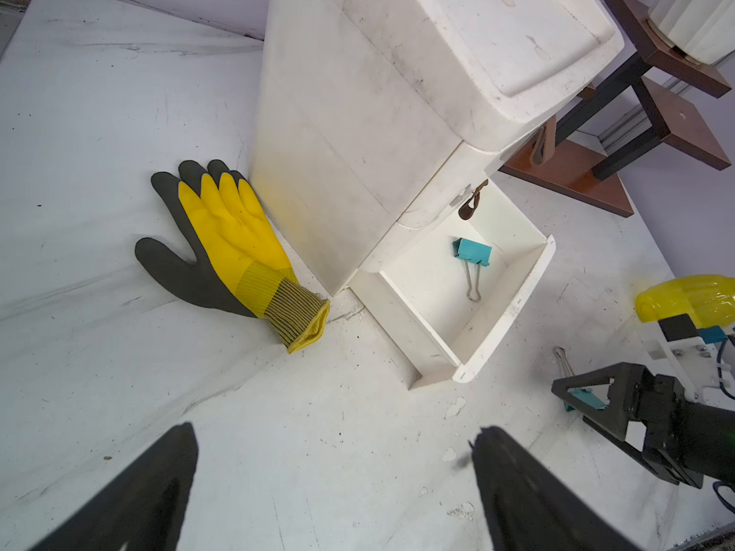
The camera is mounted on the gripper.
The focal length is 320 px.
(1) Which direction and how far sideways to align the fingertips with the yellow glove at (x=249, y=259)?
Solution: It comes to 3.6 inches left.
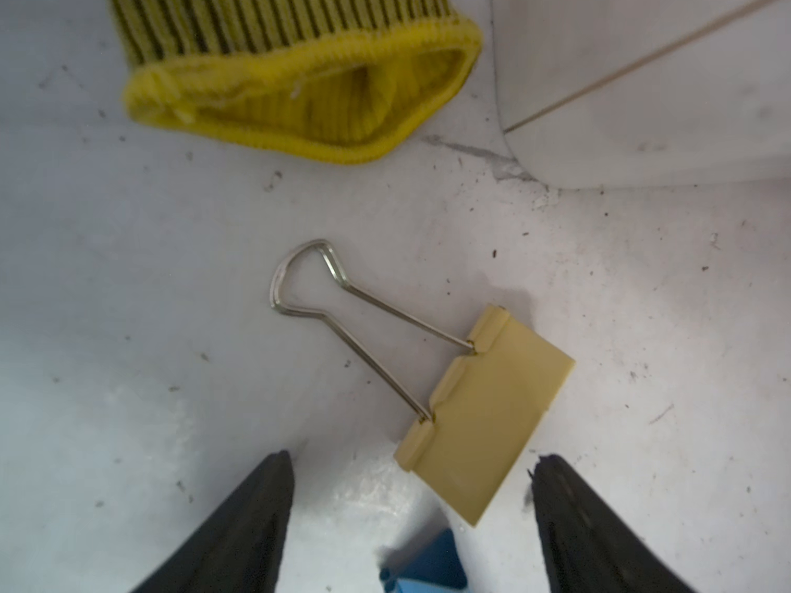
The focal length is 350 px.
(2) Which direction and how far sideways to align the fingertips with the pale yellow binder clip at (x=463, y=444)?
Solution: It comes to 0.5 inches right.
